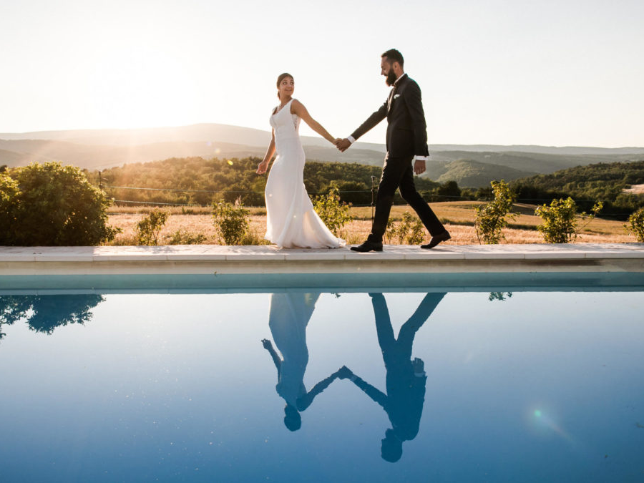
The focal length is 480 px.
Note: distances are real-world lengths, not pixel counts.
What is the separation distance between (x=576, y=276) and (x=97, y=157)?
190 feet

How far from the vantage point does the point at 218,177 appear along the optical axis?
33937mm

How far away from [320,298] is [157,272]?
5.67 ft

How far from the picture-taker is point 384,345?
2.98 metres

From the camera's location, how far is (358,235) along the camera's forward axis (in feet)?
25.0

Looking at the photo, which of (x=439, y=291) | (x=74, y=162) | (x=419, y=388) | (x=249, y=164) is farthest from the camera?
(x=74, y=162)

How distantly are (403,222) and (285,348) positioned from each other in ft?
17.3

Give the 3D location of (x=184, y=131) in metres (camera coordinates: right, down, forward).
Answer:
(-20.90, -16.85, 74.68)

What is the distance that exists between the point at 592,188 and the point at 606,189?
318 centimetres

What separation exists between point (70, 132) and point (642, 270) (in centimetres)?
8091

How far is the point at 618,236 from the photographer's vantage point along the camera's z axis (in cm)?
1682

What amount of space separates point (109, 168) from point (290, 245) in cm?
4017

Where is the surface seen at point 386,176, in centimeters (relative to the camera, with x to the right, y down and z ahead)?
(66, -66, 486)

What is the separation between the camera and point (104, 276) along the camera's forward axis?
4723 mm

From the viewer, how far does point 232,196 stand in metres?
24.6

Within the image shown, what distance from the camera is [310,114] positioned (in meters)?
4.99

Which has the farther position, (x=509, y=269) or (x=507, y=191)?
(x=507, y=191)

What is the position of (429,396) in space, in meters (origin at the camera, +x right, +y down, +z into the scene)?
(0.51, 0.73, 2.25)

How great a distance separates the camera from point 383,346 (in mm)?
2967

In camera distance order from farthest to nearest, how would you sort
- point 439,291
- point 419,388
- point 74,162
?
point 74,162 > point 439,291 > point 419,388

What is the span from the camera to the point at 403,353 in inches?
112
